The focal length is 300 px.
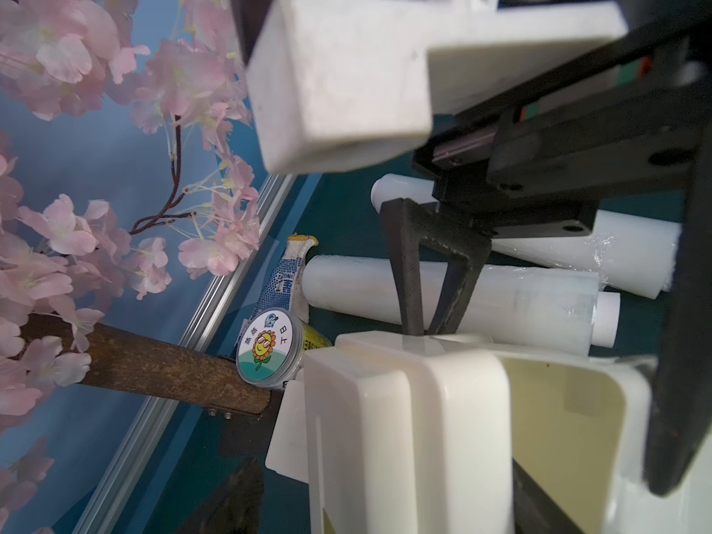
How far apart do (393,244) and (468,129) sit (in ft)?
0.17

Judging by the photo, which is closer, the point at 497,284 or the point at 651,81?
the point at 651,81

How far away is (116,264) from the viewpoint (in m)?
0.26

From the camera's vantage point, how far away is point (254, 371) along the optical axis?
0.31 m

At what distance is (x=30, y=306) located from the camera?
0.640 ft

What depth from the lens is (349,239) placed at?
44.6 centimetres

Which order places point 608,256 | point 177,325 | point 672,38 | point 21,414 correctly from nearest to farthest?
point 672,38 < point 21,414 < point 608,256 < point 177,325

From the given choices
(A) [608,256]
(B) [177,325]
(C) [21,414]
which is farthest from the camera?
(B) [177,325]

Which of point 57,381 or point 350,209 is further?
point 350,209

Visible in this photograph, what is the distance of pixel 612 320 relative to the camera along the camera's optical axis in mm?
199

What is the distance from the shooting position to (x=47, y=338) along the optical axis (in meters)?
0.20

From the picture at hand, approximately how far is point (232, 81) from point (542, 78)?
17.4 centimetres

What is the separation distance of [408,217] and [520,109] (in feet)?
0.18

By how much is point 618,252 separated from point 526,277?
0.07m

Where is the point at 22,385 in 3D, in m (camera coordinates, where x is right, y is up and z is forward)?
(-0.192, -0.064, 0.181)

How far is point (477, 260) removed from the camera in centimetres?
15.4

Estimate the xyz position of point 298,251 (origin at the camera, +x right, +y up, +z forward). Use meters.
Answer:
(-0.088, 0.020, 0.473)

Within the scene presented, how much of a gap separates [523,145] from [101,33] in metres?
0.24

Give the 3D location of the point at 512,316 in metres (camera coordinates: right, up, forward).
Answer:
(0.125, -0.038, 0.229)

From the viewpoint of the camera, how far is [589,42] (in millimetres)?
65

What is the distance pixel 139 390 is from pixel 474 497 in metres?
0.31

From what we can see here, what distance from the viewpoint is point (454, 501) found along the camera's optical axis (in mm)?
59
